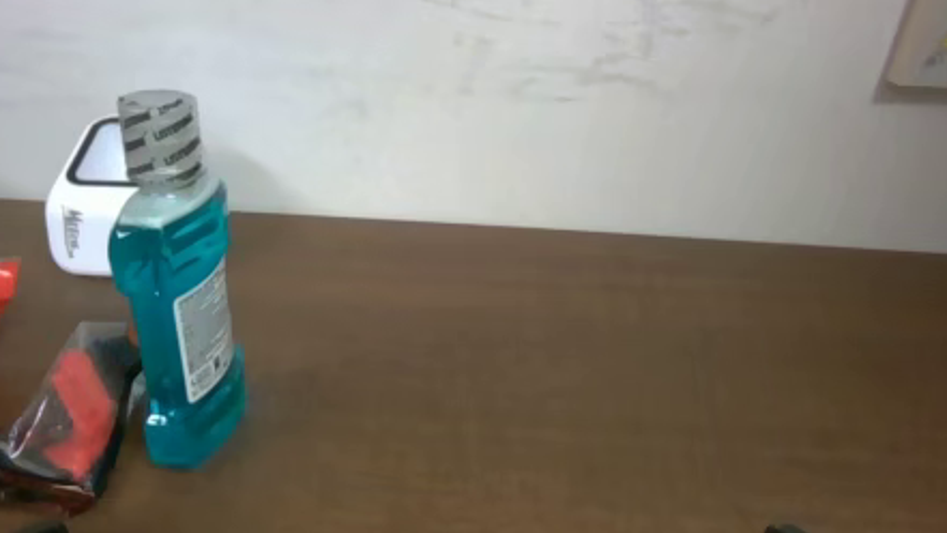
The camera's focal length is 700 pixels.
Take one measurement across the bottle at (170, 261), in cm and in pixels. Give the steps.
True size ≈ 17.7 cm
Edges: (153, 92), (192, 466)
Size in pixels = √((192 - 153)² + (466 - 92)²) = 376 px
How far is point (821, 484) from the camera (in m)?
0.353
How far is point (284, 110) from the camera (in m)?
0.593
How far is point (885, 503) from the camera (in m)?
0.343
